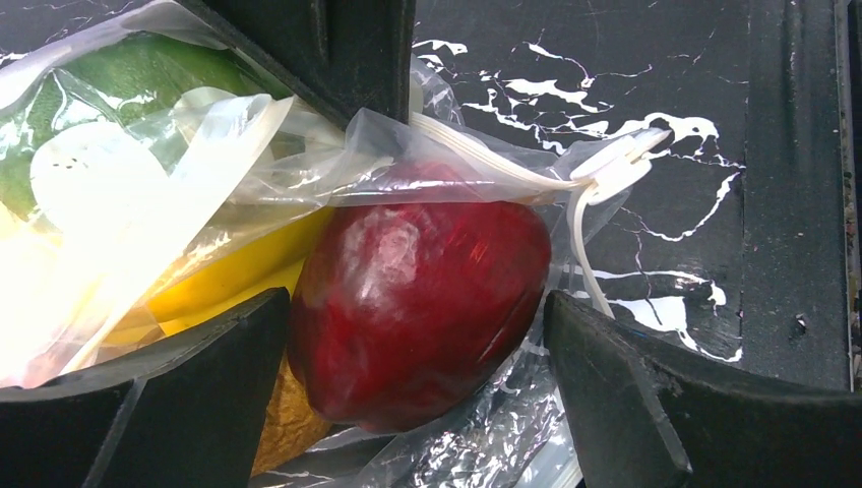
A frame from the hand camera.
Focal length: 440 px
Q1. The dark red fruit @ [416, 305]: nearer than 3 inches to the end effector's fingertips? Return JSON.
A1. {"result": true}

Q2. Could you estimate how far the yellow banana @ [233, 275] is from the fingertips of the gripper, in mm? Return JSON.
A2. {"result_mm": 58}

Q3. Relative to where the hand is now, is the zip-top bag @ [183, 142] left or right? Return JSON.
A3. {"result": "left"}

